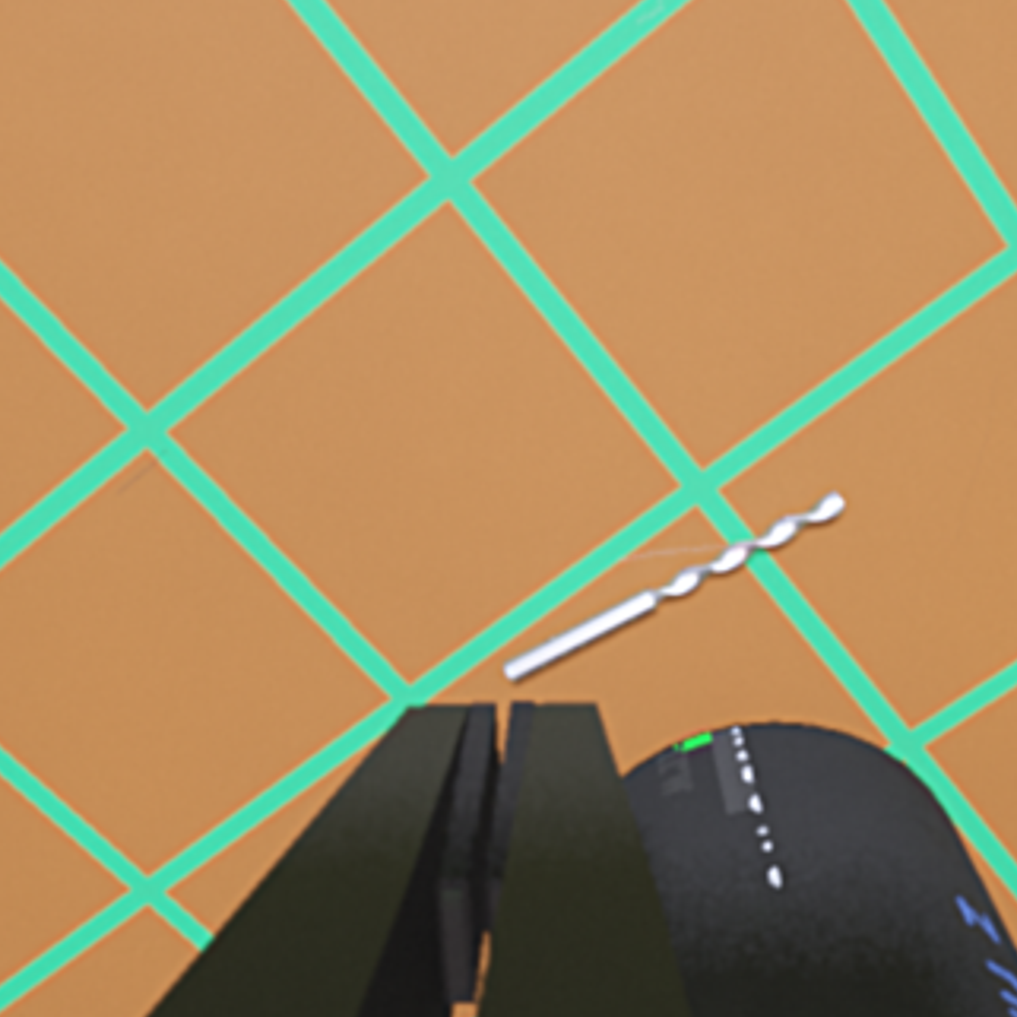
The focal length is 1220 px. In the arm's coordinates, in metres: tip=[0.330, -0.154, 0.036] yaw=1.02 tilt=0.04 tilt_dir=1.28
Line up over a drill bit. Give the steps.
Drill bit: at (670, 587)
Where the gripper would land: (523, 477)
Error right in the image ≈ 0.020 m
Error up in the image ≈ -0.017 m
Image right, in the arm's axes = (cos(yaw), sin(yaw)) = (cos(1.02), sin(1.02)) = (0.523, 0.852)
Image up, in the arm's axes = (-sin(yaw), cos(yaw)) = (-0.852, 0.523)
Move = error right · image right + error up · image up = 0.020 · (0.523, 0.852) + (-0.017) · (-0.852, 0.523) = (0.025, 0.008) m
Target = tip + move = (0.330, -0.154) + (0.025, 0.008) = (0.355, -0.146) m
Distance to move = √(0.025² + 0.008²) = 0.026 m
Lined up before moving (within 0.02 m)? 0.026 ≥ 0.02, so no
